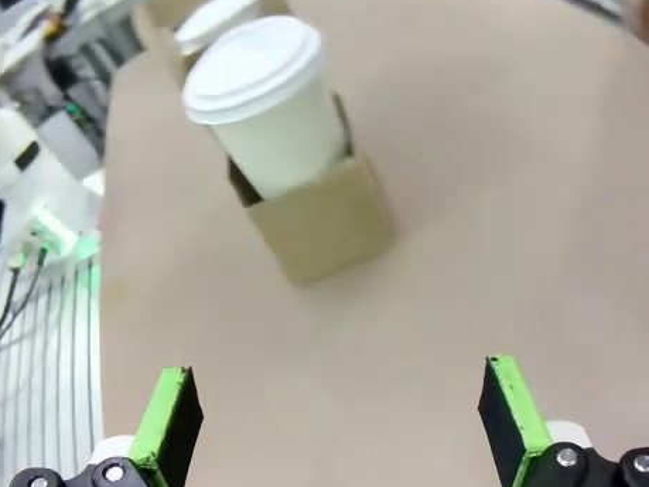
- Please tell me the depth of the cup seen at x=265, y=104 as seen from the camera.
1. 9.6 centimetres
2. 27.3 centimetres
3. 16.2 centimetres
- 2. 27.3 centimetres
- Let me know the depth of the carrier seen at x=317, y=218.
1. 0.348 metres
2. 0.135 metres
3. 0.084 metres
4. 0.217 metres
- 1. 0.348 metres
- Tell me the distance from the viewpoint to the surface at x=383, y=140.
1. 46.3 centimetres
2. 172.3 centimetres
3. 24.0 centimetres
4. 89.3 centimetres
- 1. 46.3 centimetres
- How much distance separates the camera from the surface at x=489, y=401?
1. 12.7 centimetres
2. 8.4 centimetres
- 1. 12.7 centimetres
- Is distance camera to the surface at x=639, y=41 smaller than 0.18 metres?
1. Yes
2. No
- 2. No
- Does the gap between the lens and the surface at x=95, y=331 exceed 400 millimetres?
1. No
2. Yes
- 2. Yes
